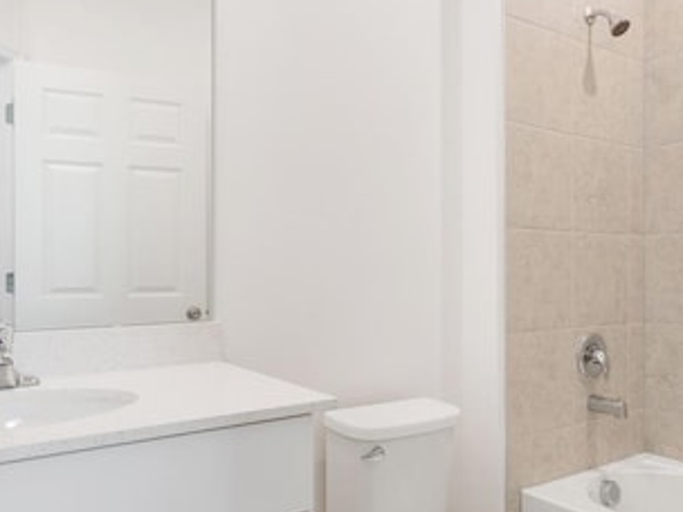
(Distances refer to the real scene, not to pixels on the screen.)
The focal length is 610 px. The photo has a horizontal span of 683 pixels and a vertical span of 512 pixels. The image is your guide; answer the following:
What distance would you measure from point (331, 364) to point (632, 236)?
4.04ft

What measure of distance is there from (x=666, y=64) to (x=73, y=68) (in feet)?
6.27

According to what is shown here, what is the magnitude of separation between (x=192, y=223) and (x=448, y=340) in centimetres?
88

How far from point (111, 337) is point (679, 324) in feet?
6.01

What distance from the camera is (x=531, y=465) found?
1864 mm

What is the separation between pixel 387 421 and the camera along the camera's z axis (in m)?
1.51

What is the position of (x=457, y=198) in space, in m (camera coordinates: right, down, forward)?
(0.37, -0.17, 1.89)

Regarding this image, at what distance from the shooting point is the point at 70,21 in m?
1.41

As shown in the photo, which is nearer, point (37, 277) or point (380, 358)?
point (37, 277)

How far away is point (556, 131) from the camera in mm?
1950

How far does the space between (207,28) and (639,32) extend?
1574 mm

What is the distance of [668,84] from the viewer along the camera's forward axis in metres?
2.13

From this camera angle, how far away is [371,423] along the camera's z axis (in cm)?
149

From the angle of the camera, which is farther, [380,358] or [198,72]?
[380,358]

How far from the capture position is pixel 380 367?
1781 millimetres

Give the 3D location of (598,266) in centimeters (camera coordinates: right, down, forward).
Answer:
(88, 4, 205)

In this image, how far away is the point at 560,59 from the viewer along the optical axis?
1.97 meters

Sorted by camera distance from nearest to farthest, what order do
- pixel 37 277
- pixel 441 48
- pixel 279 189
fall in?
1. pixel 37 277
2. pixel 279 189
3. pixel 441 48

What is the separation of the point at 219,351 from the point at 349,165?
631mm

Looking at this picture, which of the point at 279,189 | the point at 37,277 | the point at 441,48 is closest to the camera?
the point at 37,277

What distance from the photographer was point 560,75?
1.97 meters

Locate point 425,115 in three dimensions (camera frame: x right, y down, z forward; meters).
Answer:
(0.27, -0.43, 1.90)
